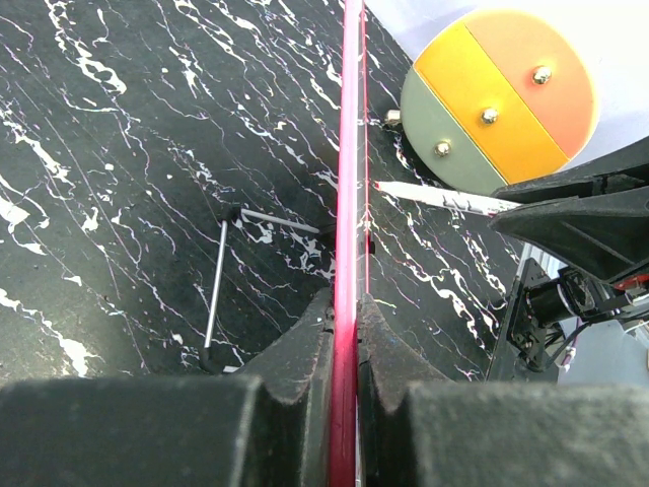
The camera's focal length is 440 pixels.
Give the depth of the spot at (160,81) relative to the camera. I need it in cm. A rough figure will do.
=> I'd say 44 cm.
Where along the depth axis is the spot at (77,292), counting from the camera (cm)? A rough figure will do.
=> Roughly 32 cm from the viewpoint.
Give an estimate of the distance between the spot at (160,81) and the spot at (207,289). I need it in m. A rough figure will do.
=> roughly 0.22 m
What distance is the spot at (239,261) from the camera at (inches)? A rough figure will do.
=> The spot at (239,261) sits about 16 in away.
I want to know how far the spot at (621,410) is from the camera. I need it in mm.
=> Around 30 mm.
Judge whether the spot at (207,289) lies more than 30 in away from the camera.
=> No.
